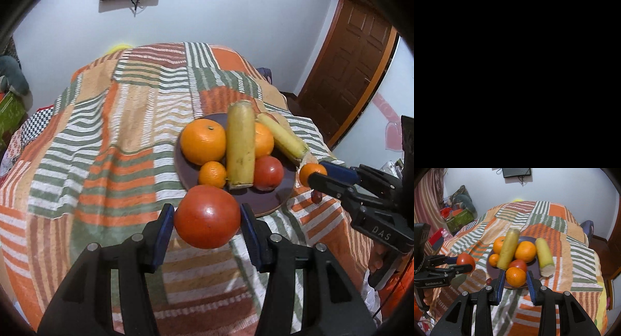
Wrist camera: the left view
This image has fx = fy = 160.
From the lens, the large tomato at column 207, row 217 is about 0.095m away.
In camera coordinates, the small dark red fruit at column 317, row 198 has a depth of 0.219m.
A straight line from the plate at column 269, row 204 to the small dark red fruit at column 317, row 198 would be 0.105m long.
